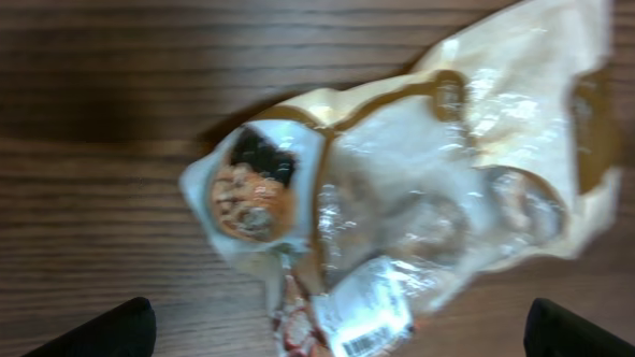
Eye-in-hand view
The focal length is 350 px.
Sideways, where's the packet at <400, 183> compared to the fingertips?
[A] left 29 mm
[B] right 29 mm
B
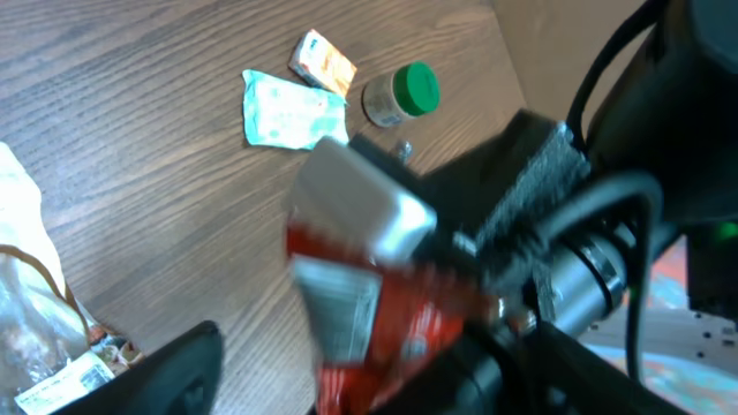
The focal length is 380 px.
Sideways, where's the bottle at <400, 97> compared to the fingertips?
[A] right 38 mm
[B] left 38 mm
A
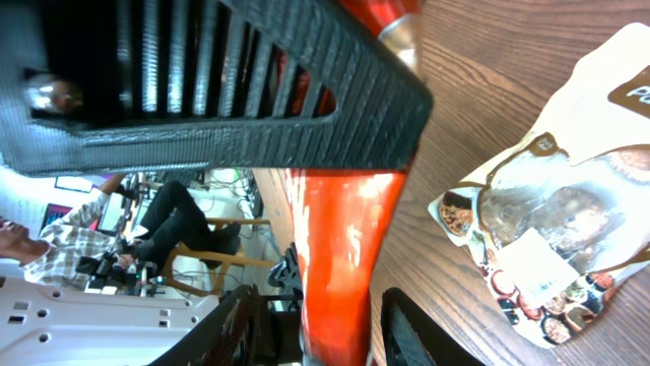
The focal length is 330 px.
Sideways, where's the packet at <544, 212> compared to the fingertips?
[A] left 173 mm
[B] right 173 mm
B
